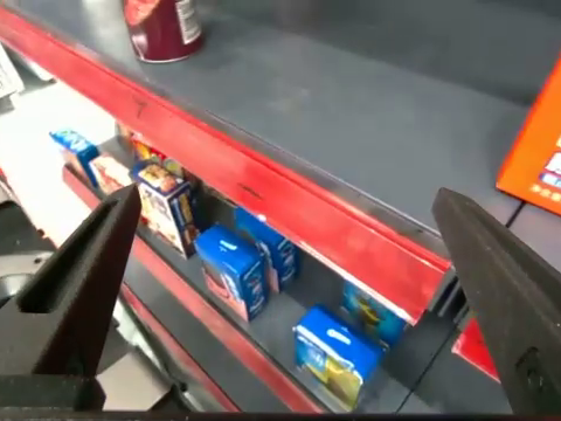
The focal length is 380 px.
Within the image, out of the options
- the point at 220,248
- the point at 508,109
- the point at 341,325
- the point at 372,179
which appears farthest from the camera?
the point at 220,248

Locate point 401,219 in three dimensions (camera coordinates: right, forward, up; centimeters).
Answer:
(6.3, 20.3, -0.5)

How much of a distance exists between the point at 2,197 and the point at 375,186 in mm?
425

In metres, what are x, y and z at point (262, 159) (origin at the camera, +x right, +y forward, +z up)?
(-0.012, 0.245, 0.033)

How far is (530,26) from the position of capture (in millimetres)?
332

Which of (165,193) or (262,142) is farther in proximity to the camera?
(165,193)

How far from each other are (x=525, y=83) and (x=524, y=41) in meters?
0.067

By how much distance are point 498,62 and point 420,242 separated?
193mm

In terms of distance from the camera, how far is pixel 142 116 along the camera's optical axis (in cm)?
31.5

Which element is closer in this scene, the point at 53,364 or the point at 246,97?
the point at 53,364

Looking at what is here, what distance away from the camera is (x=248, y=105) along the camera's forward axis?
28.1 centimetres

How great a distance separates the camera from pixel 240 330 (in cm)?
56.3

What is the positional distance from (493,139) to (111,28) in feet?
1.226

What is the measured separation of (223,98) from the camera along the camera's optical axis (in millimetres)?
289

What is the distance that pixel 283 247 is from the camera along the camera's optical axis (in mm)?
549

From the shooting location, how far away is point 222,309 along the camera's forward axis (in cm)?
58.8

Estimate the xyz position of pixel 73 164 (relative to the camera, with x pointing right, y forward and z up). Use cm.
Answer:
(-45.7, 81.6, 10.2)

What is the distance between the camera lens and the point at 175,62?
33.3 cm

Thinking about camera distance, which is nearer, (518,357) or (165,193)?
(518,357)

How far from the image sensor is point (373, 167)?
22.9 centimetres

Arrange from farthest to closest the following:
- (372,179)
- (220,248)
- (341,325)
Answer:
(220,248), (341,325), (372,179)

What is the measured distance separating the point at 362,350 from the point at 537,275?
1.170ft

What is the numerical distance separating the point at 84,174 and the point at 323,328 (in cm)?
63.5
